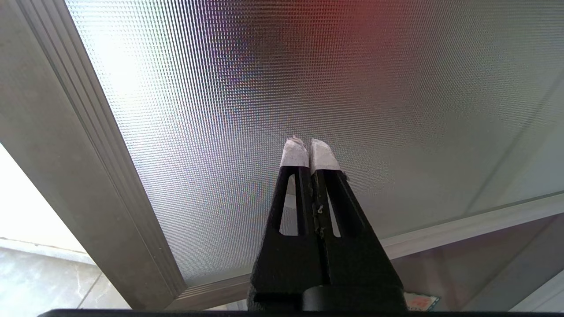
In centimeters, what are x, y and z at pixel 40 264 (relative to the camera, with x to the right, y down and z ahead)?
(-102.2, 43.8, 120.3)

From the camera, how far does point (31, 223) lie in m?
1.09

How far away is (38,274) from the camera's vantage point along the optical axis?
117.6 cm

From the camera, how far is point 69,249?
1.18 m

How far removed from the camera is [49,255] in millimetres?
1216

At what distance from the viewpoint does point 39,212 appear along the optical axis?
3.369 feet

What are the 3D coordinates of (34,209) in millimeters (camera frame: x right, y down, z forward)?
(-888, 176, 1018)

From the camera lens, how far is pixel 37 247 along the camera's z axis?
3.930 feet

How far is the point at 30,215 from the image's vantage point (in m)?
1.05

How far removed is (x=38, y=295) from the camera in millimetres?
1119

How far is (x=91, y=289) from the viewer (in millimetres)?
1138

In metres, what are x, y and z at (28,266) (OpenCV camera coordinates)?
(-1.069, 0.444, 1.199)
